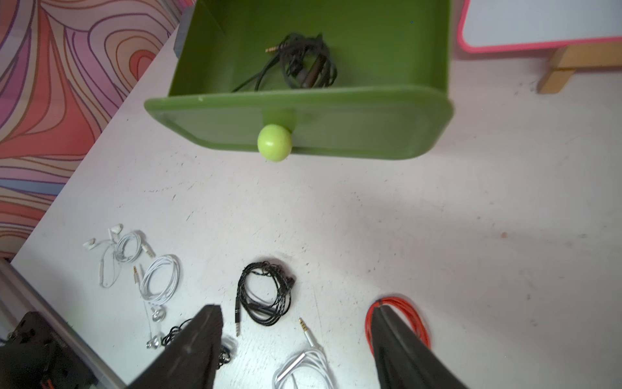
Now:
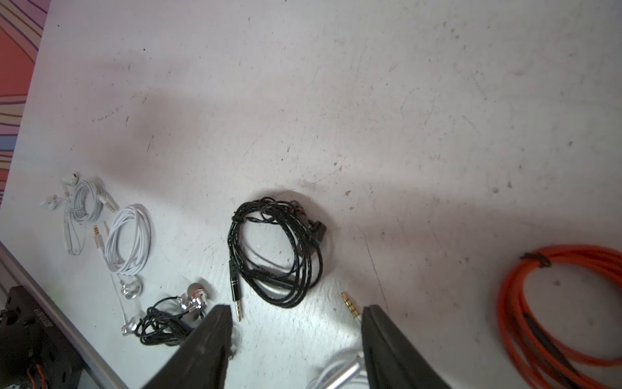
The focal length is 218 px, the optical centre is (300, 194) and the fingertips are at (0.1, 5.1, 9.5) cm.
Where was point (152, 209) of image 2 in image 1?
[183, 259]
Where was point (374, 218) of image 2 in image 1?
[318, 278]
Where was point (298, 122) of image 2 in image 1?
[286, 222]
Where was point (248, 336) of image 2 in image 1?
[241, 347]
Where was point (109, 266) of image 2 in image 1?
[143, 297]
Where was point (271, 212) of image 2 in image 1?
[267, 269]
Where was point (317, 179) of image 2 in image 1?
[292, 254]
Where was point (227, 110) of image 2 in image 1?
[246, 206]
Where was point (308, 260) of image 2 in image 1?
[284, 298]
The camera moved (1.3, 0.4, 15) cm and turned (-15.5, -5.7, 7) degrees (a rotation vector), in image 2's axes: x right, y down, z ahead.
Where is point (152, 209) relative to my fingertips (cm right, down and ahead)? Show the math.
Match in image 1: (183, 259)
Lens distortion: small
Corrected for the turn = (183, 259) rotated by (15.5, 5.7, -7) degrees = (219, 208)
Disparity in x = 219 − 152 = 67 px
Pixels from centre = 219 − 300 = -81 px
Depth = (focal length × move right − pixels from centre × move ahead) / disparity = (218 × 1.3 − (-81) × 15) / 67 = (283.4 − (-1215)) / 67 = 1498.4 / 67 = 22.4 cm
Right of the camera = (x − centre x) × depth / focal length = (152 − 300) × 22.4 / 218 = -15.2 cm
Down from the camera = (y − centre y) × depth / focal length = (209 − 194) × 22.4 / 218 = 1.5 cm
Offset = (right, down, depth) − fingertips = (-15.2, 1.5, 22.4) − (0.1, 5.1, 9.5) = (-15.3, -3.6, 12.9) cm
Would closing now pinch that exact spot? no
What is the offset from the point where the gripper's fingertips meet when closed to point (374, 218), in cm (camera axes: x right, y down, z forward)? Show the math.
Match in image 1: (318, 278)
Lens distortion: small
Corrected for the turn = (318, 278) rotated by (15.5, 5.7, -7) degrees = (345, 212)
Disparity in x = 345 − 374 = -29 px
Pixels from centre = 345 − 300 = 45 px
Depth = (focal length × move right − pixels from centre × move ahead) / disparity = (218 × 1.3 − 45 × 15) / (-29) = (283.4 − 675) / (-29) = -391.6 / (-29) = 13.5 cm
Right of the camera = (x − centre x) × depth / focal length = (374 − 300) × 13.5 / 218 = 4.6 cm
Down from the camera = (y − centre y) × depth / focal length = (218 − 194) × 13.5 / 218 = 1.5 cm
Offset = (right, down, depth) − fingertips = (4.6, 1.5, 13.5) − (0.1, 5.1, 9.5) = (4.5, -3.6, 4.0) cm
Would closing now pinch that exact spot? no
